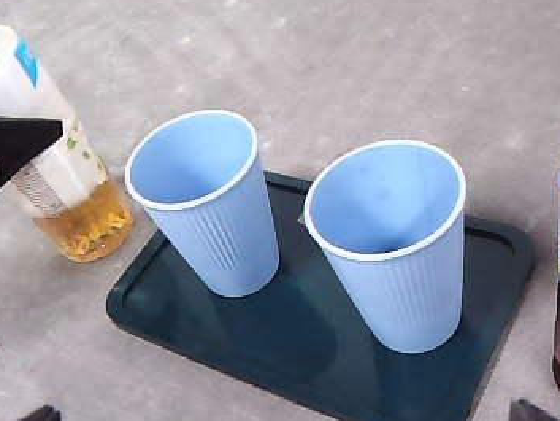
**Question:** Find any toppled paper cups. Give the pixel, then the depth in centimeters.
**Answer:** I can't spot any toppled paper cups.

